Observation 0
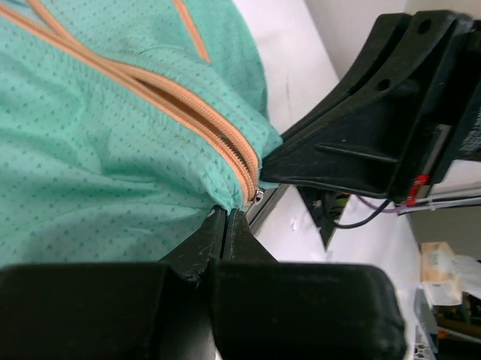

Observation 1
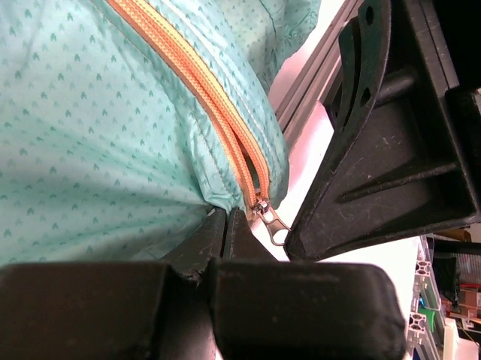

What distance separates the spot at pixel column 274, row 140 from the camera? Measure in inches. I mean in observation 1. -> roughly 6 inches
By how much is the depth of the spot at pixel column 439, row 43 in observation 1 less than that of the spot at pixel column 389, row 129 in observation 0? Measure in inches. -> 2 inches
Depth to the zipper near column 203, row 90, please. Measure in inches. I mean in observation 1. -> roughly 5 inches
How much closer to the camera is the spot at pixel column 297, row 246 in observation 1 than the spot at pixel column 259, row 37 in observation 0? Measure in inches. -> 11 inches
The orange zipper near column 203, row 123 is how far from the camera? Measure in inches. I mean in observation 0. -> roughly 6 inches
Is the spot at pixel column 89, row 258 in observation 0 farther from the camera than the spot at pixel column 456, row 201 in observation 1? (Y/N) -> Y
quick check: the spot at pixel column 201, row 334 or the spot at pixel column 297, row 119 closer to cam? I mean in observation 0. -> the spot at pixel column 201, row 334
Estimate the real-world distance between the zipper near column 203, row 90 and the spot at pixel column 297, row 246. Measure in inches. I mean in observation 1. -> roughly 3 inches
